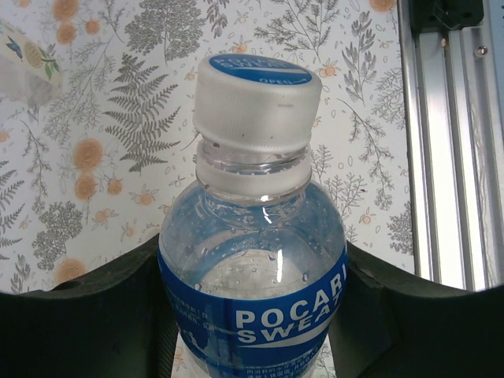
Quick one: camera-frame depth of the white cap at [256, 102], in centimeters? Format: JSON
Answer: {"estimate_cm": 6.3}
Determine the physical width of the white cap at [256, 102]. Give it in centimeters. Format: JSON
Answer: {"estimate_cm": 2.8}
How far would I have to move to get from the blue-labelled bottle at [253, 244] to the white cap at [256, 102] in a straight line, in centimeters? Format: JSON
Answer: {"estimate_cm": 3.7}
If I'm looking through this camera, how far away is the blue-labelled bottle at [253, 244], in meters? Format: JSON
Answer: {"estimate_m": 0.081}
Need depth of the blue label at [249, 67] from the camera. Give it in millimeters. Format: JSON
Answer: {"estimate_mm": 70}
